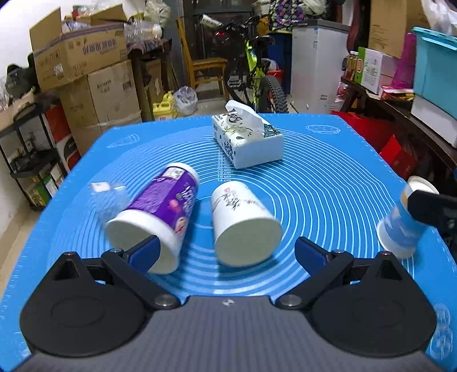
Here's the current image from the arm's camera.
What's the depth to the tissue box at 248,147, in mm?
Around 329 mm
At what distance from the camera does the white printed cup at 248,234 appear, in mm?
Around 190 mm
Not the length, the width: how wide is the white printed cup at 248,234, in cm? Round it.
Around 6 cm
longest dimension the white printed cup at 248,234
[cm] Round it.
Around 9 cm
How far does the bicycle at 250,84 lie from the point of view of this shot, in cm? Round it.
Around 107 cm
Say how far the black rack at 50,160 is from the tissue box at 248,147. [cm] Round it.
Around 109 cm
